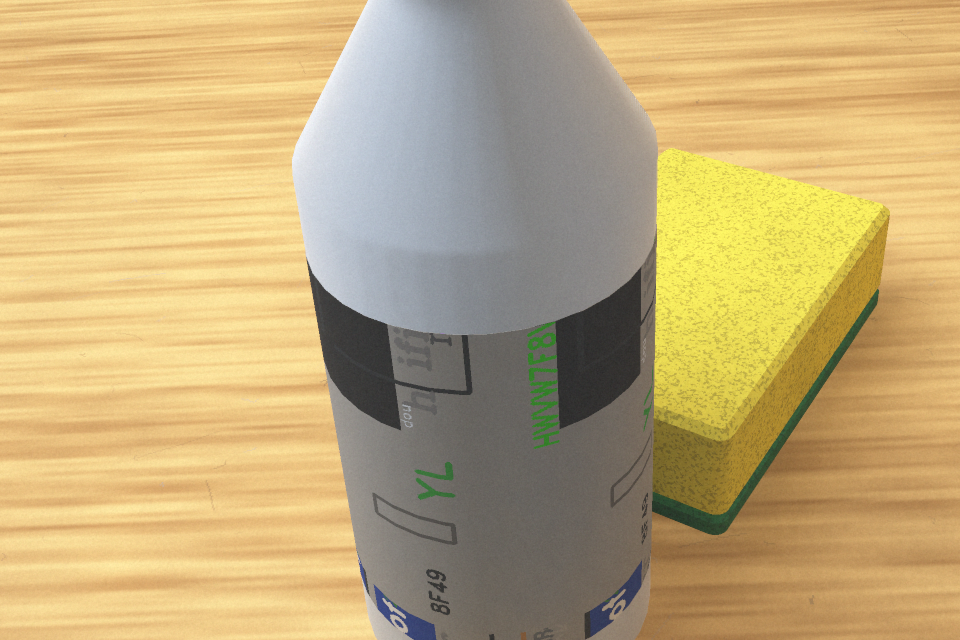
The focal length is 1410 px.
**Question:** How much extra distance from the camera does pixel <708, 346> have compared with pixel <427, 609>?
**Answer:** 5.0 centimetres

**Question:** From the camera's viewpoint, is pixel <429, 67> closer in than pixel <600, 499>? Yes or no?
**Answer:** Yes

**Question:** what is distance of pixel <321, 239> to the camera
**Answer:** 24.6 centimetres

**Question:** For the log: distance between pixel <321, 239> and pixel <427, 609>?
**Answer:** 8.8 centimetres

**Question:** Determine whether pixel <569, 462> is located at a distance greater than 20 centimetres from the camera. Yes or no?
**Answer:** Yes

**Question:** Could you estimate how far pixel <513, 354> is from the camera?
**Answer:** 24.4 centimetres

